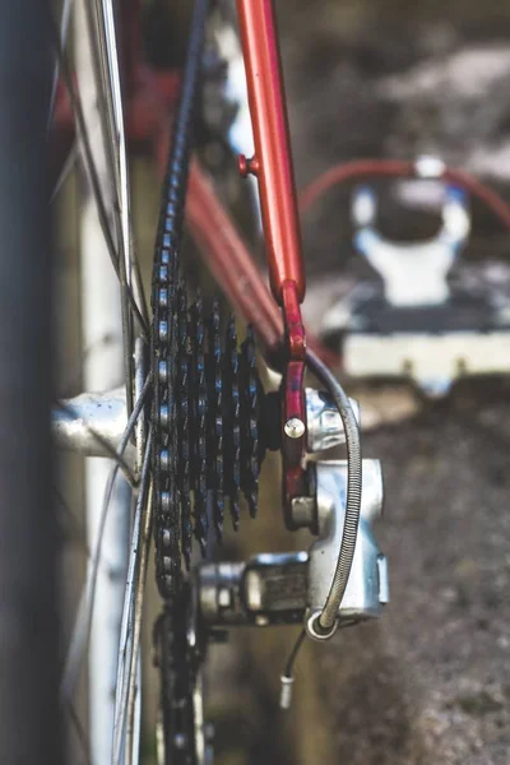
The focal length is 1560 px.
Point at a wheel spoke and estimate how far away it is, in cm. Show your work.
Pixel: (93, 568)
Endpoints: (63, 700), (147, 379)
Span in pixels = sqrt((147 - 63)^2 + (700 - 379)^2) = 332 px
True span ≈ 10.4 cm
Depth = focal length * true span / span in pixels = 1560 * 10.4 / 332 = 48.9 cm
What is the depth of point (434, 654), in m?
0.657
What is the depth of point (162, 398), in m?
0.446
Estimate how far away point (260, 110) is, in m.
0.521
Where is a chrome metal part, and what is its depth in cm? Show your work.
Pixel: (330, 542)
Endpoints: (344, 622), (346, 462)
Span in pixels = sqrt((346 - 344)^2 + (622 - 462)^2) = 160 px
True span ≈ 5.1 cm
Depth = focal length * true span / span in pixels = 1560 * 5.1 / 160 = 49.7 cm
